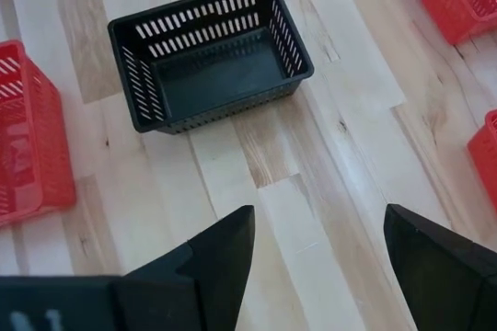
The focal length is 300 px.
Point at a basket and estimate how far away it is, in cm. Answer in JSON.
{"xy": [212, 56], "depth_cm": 31.6}
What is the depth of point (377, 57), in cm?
32.1
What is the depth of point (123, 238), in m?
0.271
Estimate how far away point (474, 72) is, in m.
0.318
